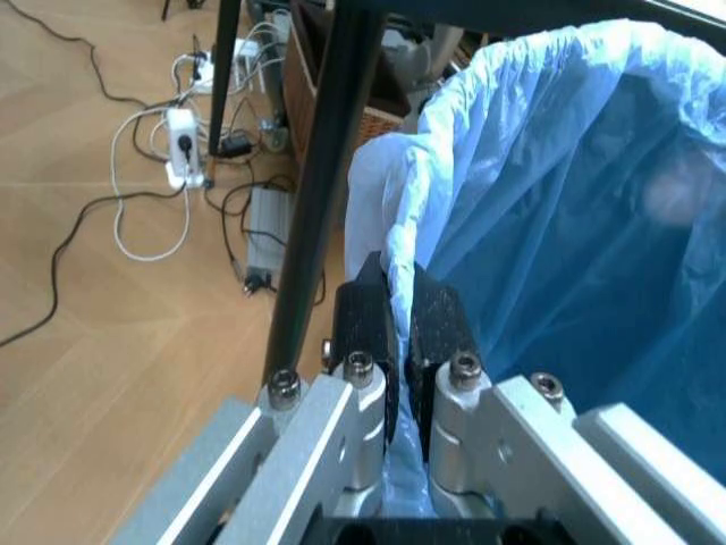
distance camera point x=271, y=100
(in cm) Roughly is fine.

136 cm

Where along the depth axis is point x=42, y=350, counting from the camera? (in cm) Roughly is fine.

76 cm

in the picture how much farther away point x=276, y=119 is than point x=217, y=317
(in cm) Roughly is fine.

36 cm

Is point x=579, y=44 located more distant from the camera compared to point x=210, y=309? (yes/no)

no

depth of point x=83, y=78
(in cm) Roughly is fine.

124 cm

Calculate the distance from point x=271, y=100 to point x=579, y=44. (in cm) Roughly is fine.

136 cm

